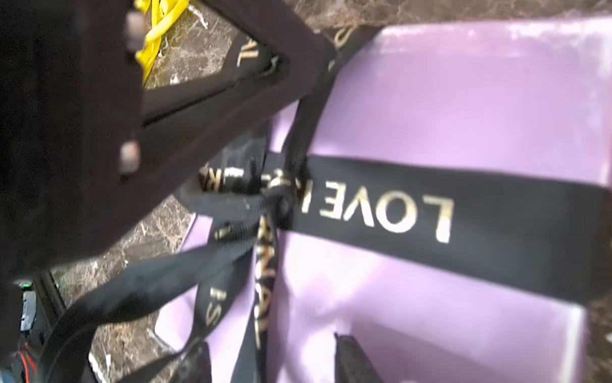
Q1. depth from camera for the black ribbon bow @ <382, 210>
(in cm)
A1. approximately 10.2 cm

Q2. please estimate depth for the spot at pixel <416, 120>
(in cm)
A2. approximately 10.2 cm

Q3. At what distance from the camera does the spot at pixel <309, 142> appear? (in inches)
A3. approximately 4.7 in

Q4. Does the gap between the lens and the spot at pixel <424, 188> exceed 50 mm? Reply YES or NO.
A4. YES

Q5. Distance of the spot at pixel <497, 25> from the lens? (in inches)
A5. approximately 3.8 in

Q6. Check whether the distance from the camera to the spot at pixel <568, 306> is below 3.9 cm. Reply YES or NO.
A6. NO

